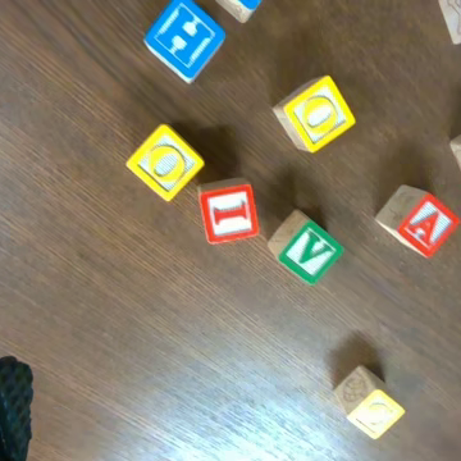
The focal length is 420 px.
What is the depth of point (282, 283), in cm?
28.1
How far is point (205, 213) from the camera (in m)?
0.232
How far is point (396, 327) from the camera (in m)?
0.300
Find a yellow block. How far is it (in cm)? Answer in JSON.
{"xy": [165, 161], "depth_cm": 22.2}
